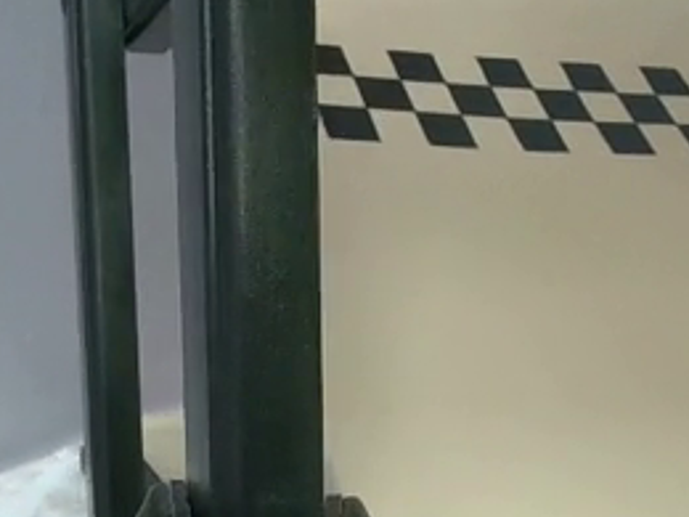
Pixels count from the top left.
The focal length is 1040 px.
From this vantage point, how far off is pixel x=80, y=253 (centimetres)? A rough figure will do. 19 cm.
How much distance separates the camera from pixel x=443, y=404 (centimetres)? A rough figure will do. 18 cm.
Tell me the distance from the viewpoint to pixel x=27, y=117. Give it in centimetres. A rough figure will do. 32 cm.
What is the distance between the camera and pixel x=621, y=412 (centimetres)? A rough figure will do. 19 cm.
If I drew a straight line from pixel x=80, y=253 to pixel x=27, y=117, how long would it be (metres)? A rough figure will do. 0.14 m.
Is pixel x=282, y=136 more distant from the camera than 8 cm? Yes.
